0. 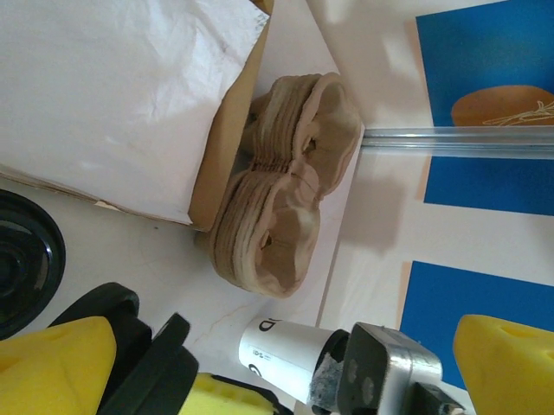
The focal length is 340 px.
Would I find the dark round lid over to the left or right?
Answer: Left
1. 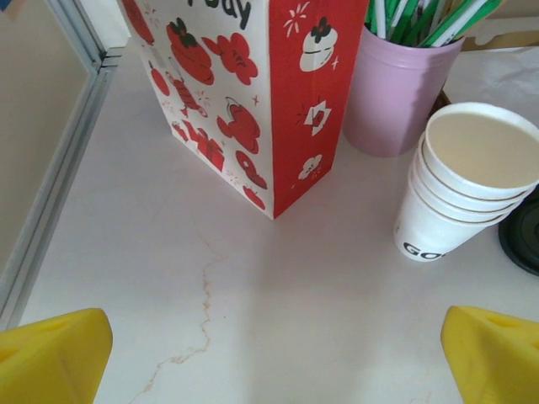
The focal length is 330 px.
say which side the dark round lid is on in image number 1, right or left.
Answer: Right
